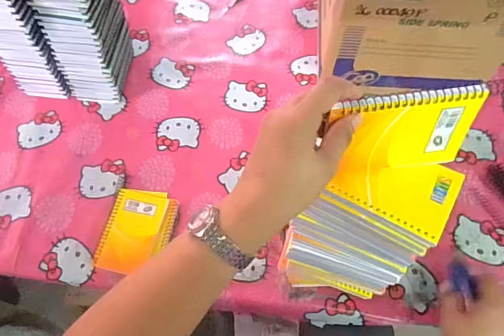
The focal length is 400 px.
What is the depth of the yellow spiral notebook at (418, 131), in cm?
35.1
